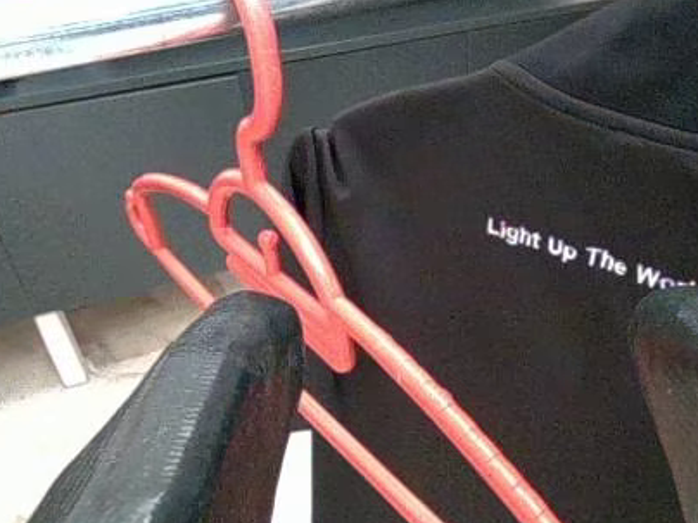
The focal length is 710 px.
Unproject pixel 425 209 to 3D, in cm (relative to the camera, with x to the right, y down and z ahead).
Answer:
(3.8, -2.5, 34.5)

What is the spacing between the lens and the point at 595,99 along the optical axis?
27.0 cm

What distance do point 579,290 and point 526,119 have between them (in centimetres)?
7.8

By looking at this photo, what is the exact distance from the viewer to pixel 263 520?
3.29 inches

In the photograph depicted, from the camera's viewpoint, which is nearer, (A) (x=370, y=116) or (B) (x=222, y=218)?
(B) (x=222, y=218)

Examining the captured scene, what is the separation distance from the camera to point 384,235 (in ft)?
1.178

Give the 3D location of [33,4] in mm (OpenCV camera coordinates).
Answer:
(-82, -67, 195)

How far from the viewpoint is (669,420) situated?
0.286ft

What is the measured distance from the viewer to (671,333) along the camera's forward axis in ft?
0.278

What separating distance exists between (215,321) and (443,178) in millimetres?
260

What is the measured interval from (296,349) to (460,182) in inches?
9.54

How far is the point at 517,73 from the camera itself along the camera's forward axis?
292mm

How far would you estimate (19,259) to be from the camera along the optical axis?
3.495 ft

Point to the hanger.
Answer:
(417, 382)

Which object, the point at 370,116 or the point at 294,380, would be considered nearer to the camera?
the point at 294,380

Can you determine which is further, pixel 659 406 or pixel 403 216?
pixel 403 216

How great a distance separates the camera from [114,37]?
205 mm

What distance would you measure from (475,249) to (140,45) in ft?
0.589
